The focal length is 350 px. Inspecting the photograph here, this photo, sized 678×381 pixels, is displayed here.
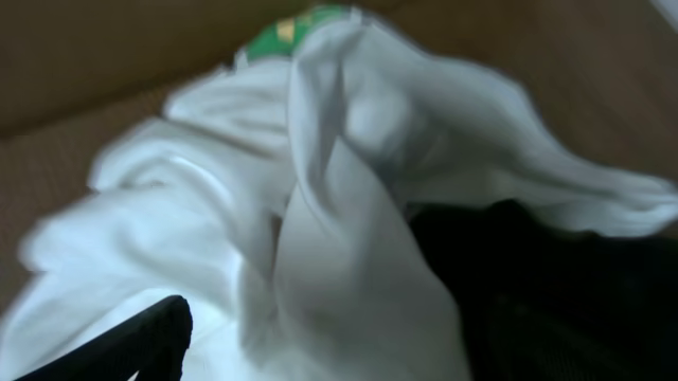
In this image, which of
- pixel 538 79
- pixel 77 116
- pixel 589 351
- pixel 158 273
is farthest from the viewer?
pixel 538 79

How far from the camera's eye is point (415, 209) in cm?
20.2

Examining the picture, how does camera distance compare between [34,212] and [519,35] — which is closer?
[34,212]

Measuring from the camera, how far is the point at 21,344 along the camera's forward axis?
15.4 cm

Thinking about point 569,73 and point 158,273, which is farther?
point 569,73

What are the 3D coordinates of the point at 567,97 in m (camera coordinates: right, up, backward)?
(0.171, 0.071, -0.258)

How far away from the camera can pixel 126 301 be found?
163 mm

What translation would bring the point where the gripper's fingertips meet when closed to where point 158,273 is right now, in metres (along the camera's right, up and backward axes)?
(-0.086, -0.005, -0.067)

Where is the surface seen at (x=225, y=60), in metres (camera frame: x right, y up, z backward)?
(-0.073, 0.082, -0.216)

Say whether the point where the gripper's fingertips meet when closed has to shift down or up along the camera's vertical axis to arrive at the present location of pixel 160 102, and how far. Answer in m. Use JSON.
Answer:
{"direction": "up", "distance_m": 0.086}

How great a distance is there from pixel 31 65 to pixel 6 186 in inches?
2.62

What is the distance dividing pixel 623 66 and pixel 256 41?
0.965ft

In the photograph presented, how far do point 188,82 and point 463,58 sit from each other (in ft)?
0.623

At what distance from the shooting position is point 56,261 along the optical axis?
0.164 meters

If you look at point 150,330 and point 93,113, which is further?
point 93,113

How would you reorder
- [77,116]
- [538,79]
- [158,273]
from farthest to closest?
[538,79] → [77,116] → [158,273]

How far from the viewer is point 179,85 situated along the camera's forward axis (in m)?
0.205

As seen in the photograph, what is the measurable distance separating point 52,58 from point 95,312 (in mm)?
121

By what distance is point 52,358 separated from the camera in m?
0.154

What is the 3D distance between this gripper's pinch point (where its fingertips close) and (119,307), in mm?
126

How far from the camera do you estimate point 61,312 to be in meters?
0.159

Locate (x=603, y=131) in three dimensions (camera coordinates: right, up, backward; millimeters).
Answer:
(196, 44, -255)

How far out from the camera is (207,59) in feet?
0.683

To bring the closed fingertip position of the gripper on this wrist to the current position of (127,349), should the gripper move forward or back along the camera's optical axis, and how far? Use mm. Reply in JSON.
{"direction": "back", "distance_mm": 27}

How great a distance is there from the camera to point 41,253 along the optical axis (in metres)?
0.164

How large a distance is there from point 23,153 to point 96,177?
0.141ft

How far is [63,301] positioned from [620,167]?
35.2cm
